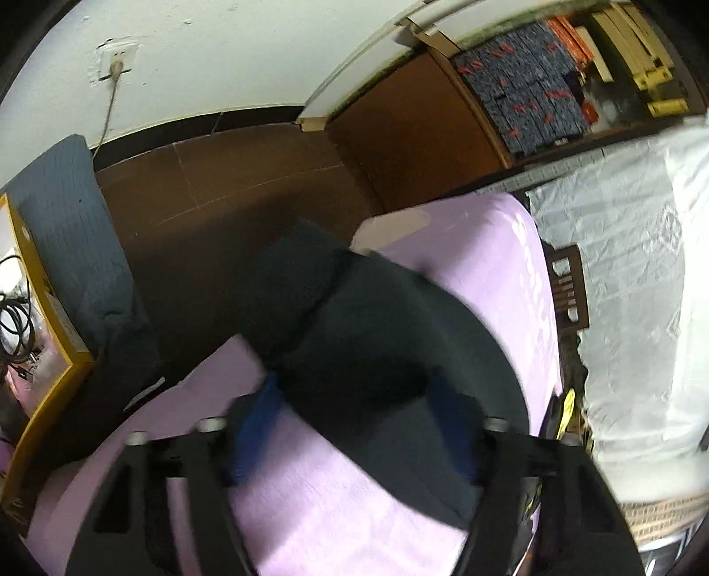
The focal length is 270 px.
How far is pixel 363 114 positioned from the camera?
1.015 m

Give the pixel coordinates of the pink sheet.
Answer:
(319, 501)

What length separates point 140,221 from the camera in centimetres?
61.9

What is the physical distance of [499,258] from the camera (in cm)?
29.8

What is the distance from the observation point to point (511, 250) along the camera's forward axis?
335 millimetres

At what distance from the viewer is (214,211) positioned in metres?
0.788

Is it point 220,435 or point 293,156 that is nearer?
point 220,435

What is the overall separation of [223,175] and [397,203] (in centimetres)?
75.8

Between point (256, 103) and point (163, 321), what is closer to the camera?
point (163, 321)

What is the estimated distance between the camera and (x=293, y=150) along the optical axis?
103.4 cm

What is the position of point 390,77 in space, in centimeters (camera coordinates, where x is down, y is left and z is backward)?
(-93.9, -14.1, -84.6)

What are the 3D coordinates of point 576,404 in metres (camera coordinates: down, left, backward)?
(0.543, -1.162, -1.017)

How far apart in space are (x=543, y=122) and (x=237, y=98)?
1156 mm

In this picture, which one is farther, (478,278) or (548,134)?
(548,134)

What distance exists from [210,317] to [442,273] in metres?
0.721

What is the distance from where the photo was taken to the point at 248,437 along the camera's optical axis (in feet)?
0.265

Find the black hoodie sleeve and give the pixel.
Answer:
[355, 337]

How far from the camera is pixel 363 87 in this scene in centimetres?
93.3

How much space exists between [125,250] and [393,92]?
114.6 centimetres
